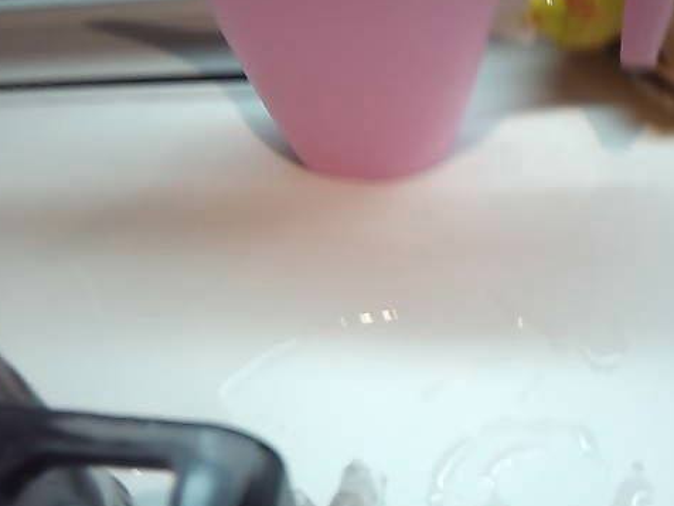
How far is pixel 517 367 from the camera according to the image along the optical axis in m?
0.213

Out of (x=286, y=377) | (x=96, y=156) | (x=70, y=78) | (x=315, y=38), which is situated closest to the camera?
(x=286, y=377)

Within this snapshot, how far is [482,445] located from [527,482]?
0.017 metres

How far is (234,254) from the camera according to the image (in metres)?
0.282

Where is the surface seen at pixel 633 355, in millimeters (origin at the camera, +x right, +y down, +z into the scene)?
(99, 34, 209)

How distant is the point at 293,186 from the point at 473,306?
0.116 metres

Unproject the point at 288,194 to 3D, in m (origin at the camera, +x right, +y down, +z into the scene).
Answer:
(-0.023, -0.028, 0.308)

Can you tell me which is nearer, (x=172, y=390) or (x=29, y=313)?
(x=172, y=390)

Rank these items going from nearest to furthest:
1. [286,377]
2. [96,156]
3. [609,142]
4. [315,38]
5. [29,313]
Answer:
[286,377] → [315,38] → [29,313] → [609,142] → [96,156]

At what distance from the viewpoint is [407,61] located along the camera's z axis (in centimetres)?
25.2

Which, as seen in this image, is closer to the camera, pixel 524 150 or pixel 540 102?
pixel 524 150

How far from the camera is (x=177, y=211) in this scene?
0.311 metres

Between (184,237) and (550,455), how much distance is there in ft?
0.603

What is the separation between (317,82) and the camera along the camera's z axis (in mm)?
265

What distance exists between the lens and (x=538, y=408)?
200 mm

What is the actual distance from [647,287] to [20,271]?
0.263 meters

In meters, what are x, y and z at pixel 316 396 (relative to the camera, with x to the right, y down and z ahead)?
(-0.007, 0.049, 0.219)

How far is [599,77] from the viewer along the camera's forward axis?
343mm

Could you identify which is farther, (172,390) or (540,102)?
(540,102)

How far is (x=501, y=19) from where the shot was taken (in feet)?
1.346

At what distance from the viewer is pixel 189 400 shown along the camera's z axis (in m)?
0.227

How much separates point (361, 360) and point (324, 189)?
0.347 ft

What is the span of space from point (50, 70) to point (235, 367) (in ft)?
1.043
